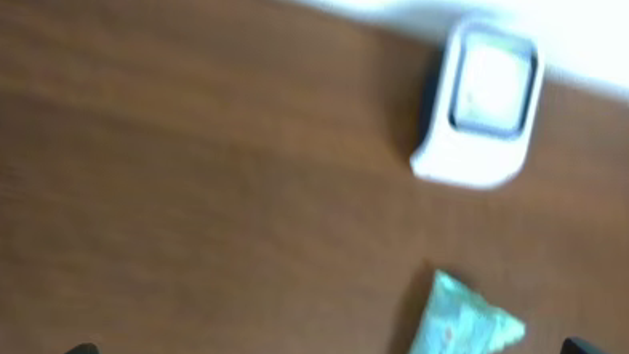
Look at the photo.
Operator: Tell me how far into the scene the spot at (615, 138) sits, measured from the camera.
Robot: 55.7 cm.
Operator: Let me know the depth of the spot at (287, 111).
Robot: 48.1 cm.
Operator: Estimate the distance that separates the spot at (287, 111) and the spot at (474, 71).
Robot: 16.9 cm.
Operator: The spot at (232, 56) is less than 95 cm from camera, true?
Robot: Yes.
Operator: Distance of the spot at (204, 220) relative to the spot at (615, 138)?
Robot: 44.6 cm.
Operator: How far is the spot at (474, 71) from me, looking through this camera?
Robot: 43.7 cm.
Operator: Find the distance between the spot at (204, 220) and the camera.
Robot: 44.4 cm.
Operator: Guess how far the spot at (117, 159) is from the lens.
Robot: 44.0 cm.
